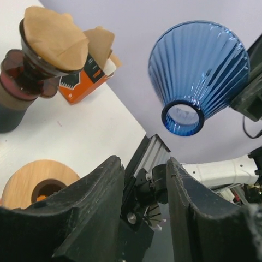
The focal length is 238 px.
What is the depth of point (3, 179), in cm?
41.2
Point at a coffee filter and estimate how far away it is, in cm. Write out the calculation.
Position in the image: (53, 35)
Endpoints: (23, 30), (88, 49)
Size in the image = sqrt((88 - 23)^2 + (49 - 30)^2) = 68 px
Actual size ≈ 9.6 cm
Distance = focal length * actual size / size in the image = 238 * 9.6 / 68 = 33.6 cm
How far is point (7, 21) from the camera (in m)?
0.594
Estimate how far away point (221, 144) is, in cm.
88.0
